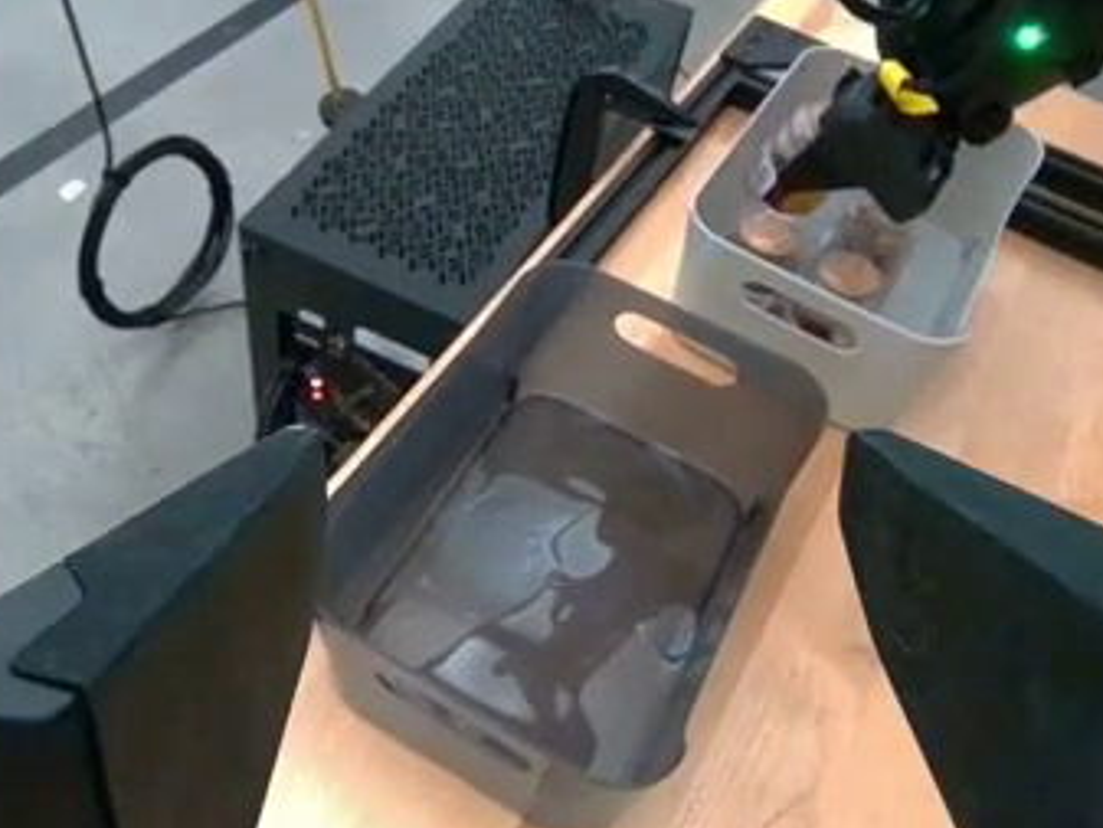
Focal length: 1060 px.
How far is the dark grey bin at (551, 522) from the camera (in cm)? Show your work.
True size ≈ 20.5 cm
Opposite edges: (443, 763), (662, 302)
Size in the image = √((662 − 443)² + (763 − 302)²) = 510 px
Depth = focal length × true size / size in the image = 1060 × 20.5 / 510 = 42.6 cm
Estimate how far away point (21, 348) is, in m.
1.54
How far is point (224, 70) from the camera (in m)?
2.04
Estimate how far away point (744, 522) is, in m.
0.47
